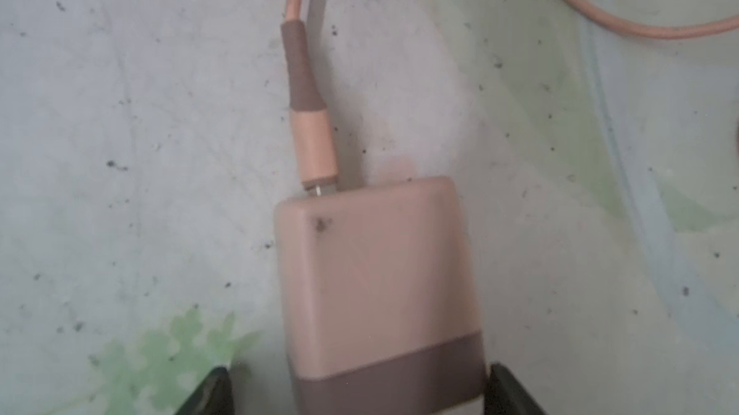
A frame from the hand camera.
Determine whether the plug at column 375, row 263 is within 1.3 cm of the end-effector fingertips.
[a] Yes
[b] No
b
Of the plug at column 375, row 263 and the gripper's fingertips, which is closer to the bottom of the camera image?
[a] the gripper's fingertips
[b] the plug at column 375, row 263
a
